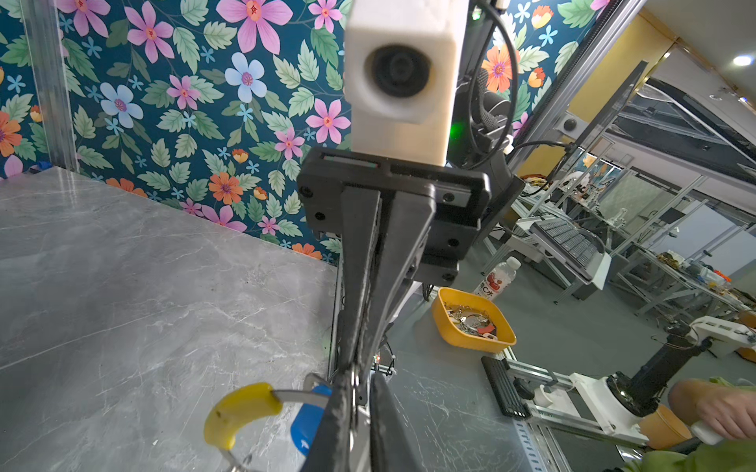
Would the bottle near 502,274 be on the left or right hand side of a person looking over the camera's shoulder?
Right
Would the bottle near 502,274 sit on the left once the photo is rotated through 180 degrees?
Yes
